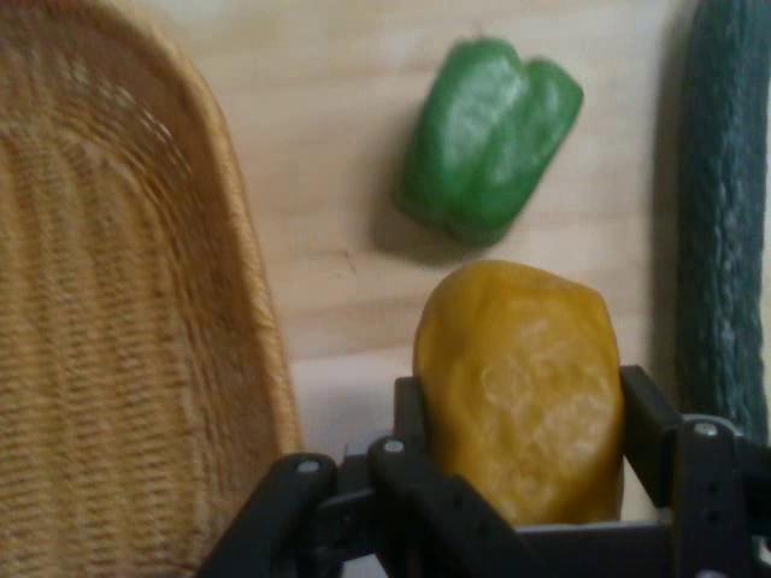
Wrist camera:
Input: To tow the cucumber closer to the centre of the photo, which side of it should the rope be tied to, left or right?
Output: Left
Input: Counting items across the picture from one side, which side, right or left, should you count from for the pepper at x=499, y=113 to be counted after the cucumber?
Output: Right
